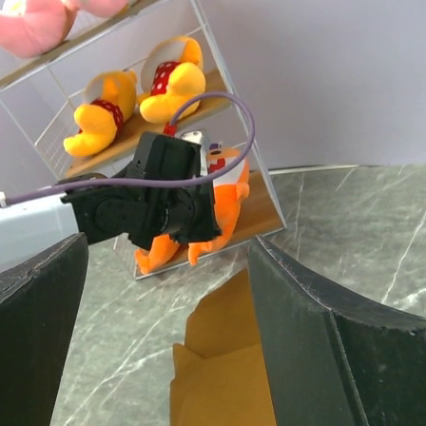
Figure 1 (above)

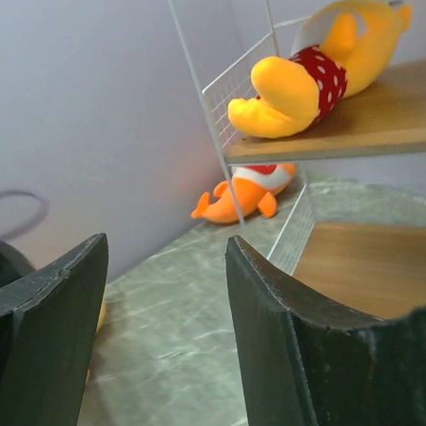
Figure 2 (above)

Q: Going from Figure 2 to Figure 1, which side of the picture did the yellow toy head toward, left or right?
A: left
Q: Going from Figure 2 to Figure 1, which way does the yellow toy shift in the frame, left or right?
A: left
